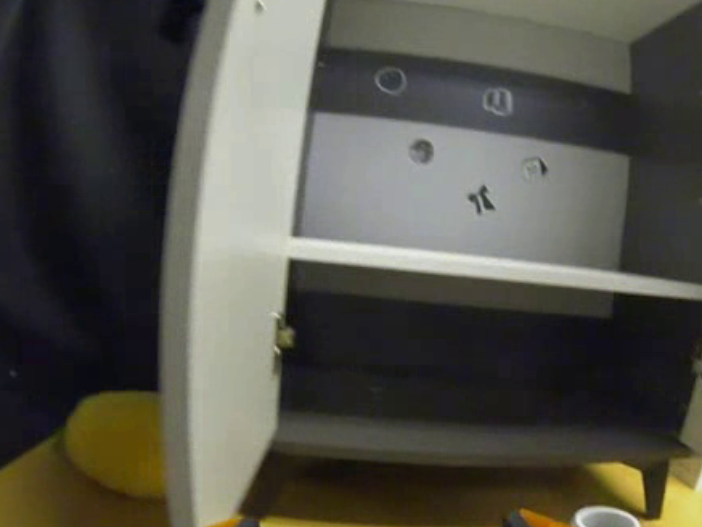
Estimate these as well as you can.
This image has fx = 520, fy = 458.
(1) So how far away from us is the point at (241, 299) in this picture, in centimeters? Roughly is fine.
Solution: 31 centimeters.
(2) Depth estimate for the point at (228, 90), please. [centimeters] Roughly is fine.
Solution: 23 centimeters.
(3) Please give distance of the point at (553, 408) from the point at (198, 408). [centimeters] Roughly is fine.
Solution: 53 centimeters.
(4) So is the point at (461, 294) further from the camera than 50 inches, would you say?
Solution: No.
